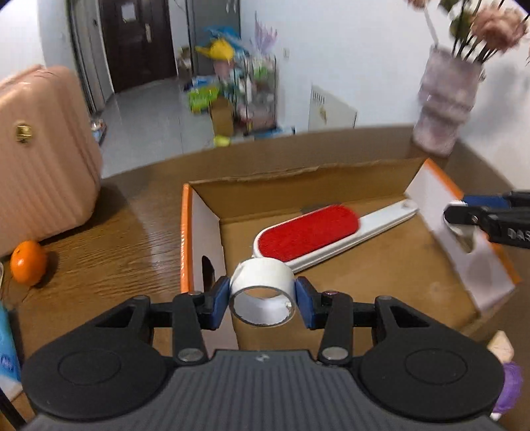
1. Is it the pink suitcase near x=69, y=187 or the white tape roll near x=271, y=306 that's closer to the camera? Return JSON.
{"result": "white tape roll"}
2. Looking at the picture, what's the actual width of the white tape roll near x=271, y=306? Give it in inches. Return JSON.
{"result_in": 1.4}
